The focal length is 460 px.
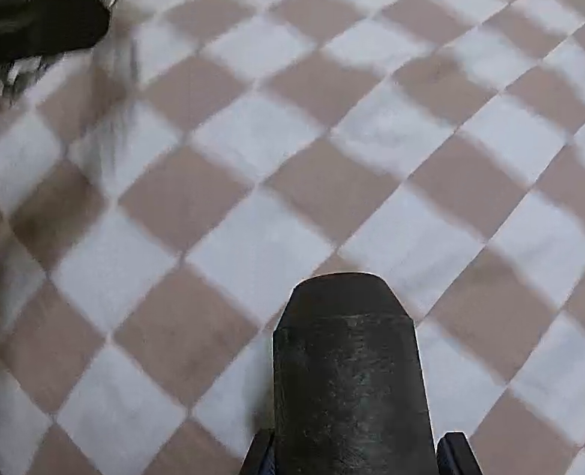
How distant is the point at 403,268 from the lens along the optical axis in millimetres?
158

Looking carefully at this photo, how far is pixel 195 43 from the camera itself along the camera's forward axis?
20.5cm

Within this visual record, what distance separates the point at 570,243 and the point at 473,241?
0.04 metres

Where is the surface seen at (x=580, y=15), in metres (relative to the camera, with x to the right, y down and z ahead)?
(0.168, -0.149, 0.225)

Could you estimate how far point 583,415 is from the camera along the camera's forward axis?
0.14 m

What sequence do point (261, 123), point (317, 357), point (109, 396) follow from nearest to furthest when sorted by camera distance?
point (317, 357), point (109, 396), point (261, 123)

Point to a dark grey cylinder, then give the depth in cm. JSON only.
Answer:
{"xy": [358, 470], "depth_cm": 8.7}

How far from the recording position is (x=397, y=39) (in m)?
0.21

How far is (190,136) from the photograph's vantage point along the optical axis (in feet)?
0.60

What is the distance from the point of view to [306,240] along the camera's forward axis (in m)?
0.16

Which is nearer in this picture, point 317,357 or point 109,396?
point 317,357

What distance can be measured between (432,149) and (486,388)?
0.312 feet

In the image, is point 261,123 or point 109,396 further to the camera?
point 261,123

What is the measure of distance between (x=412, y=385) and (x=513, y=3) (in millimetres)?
235

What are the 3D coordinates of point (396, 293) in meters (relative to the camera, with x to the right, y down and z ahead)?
(0.035, 0.019, 0.154)

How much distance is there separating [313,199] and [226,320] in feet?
0.17

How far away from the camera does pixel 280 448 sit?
101 millimetres

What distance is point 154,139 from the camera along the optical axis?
181 millimetres
